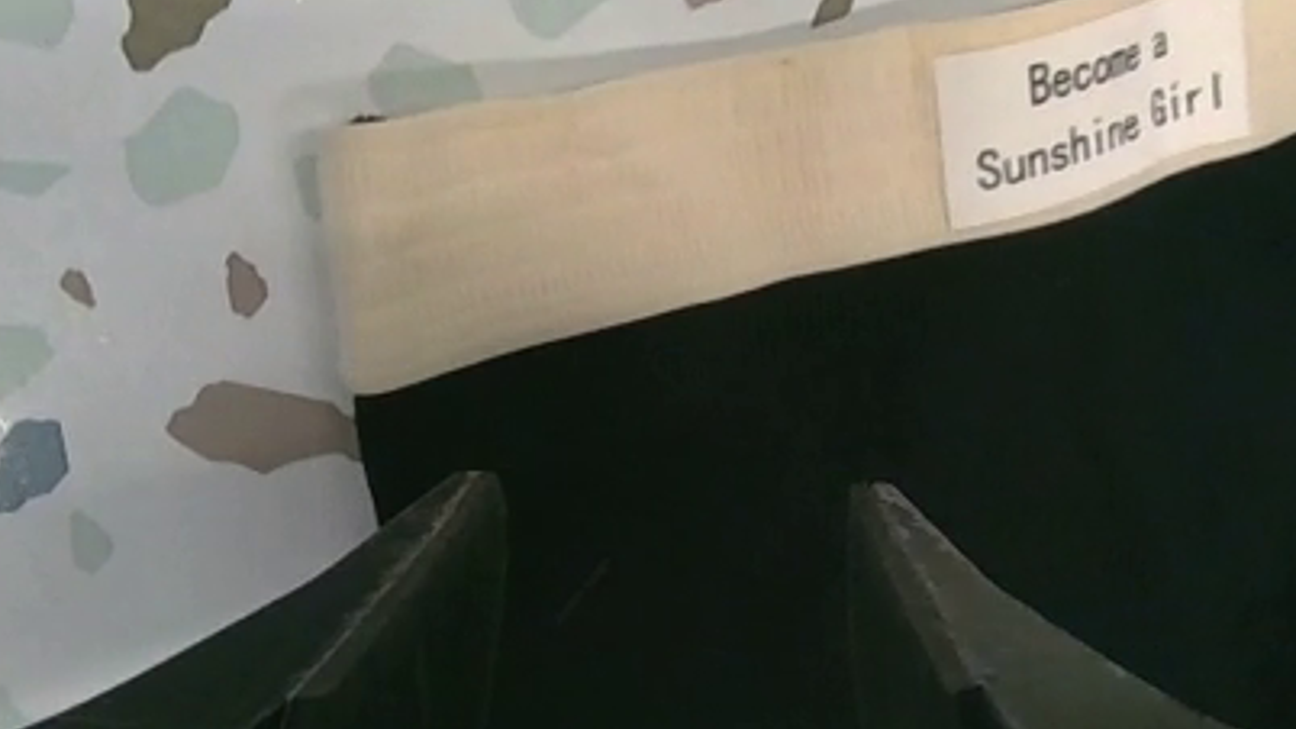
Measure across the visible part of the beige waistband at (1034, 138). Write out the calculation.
Real size ≈ 3.5 cm
Endpoints: (1008, 14), (1052, 219)
Apparent size = sqrt((1052 - 1008)^2 + (219 - 14)^2) = 210 px
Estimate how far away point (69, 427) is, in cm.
16.3
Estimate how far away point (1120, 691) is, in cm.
8.6
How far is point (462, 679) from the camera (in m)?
0.12
